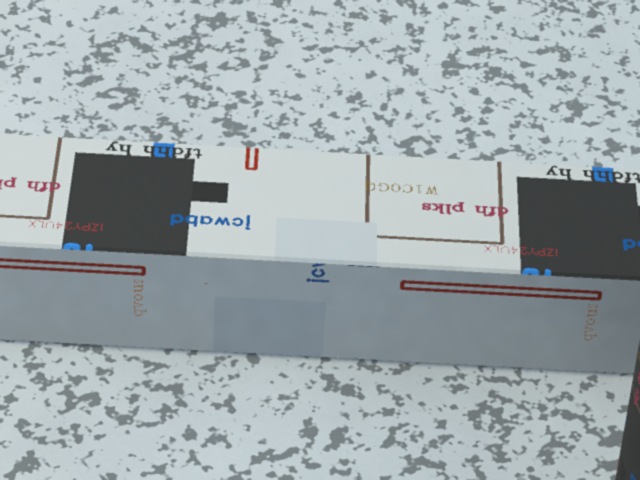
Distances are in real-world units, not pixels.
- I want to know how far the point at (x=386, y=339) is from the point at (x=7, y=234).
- roughly 0.103 metres
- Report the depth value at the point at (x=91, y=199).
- roughly 0.724 metres
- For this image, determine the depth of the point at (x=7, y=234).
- roughly 0.712 metres
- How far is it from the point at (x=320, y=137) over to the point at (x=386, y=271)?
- roughly 0.100 metres
